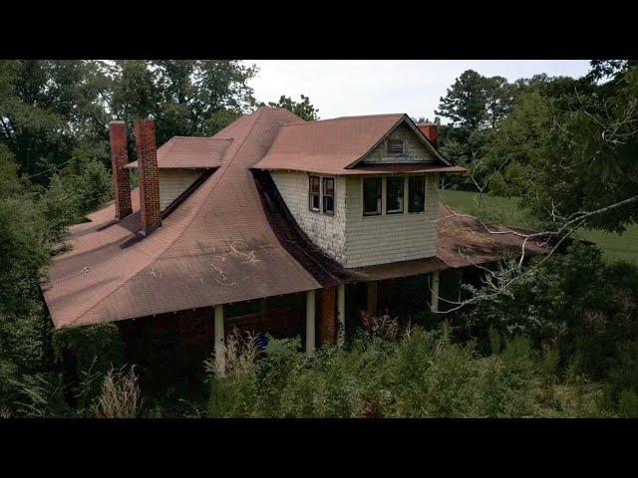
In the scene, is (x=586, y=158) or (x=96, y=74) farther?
(x=96, y=74)

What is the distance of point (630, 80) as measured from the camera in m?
11.9

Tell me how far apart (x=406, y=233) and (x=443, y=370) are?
5.51m

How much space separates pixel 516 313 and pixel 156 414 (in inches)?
400

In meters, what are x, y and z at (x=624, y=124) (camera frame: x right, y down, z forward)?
(7.84, -2.93, 12.69)

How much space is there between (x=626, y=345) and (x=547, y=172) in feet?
23.1

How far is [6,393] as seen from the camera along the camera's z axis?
10570mm

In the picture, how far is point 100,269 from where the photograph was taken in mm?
13414

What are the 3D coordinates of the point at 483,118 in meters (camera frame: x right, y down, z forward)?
(18.13, -13.31, 54.38)

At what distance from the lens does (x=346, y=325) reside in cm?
1514

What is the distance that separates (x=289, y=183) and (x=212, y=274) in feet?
15.8

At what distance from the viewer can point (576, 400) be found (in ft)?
36.9

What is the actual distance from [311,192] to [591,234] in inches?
792

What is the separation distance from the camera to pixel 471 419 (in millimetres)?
3379

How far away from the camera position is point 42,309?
13.2m

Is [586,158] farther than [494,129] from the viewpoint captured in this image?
No

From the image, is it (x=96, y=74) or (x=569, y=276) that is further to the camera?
(x=96, y=74)

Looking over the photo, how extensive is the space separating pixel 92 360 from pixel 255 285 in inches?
158

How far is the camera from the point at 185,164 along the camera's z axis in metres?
16.4

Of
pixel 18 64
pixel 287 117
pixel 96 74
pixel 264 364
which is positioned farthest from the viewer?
pixel 96 74

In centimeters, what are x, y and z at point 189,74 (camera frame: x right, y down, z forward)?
(-1097, -1402, 4203)

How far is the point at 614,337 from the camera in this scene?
13.7m

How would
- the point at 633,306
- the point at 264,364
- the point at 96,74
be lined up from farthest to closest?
the point at 96,74 → the point at 633,306 → the point at 264,364
